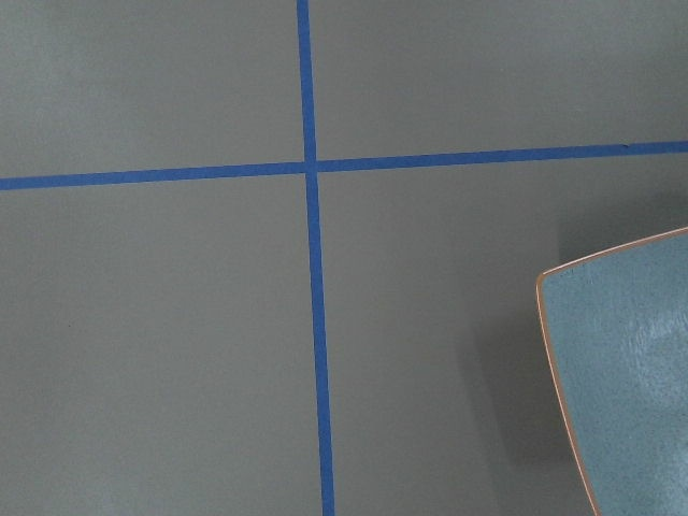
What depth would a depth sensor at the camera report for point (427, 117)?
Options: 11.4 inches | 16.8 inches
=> 16.8 inches
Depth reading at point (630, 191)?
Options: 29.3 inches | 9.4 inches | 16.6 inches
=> 16.6 inches
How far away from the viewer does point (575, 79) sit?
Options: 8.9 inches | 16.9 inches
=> 16.9 inches
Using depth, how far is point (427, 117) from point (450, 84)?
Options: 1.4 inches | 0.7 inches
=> 1.4 inches
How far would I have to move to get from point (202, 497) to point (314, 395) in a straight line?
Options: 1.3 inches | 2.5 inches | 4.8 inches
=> 4.8 inches
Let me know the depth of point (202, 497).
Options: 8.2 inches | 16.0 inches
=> 16.0 inches
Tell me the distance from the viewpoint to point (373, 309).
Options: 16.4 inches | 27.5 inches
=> 16.4 inches
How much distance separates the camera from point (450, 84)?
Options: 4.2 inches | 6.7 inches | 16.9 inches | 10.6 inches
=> 16.9 inches
